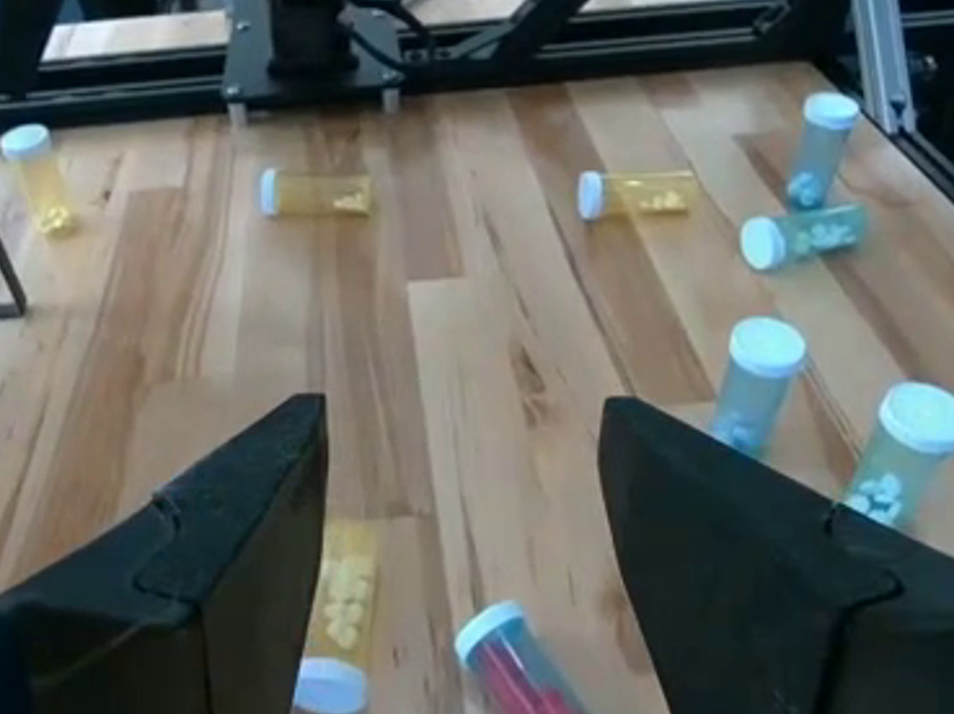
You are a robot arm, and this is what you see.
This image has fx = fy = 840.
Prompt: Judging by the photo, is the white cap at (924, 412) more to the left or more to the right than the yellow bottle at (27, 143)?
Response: right

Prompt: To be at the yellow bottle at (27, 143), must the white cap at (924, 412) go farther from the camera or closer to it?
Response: farther

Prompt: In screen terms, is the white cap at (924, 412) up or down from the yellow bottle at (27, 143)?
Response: down

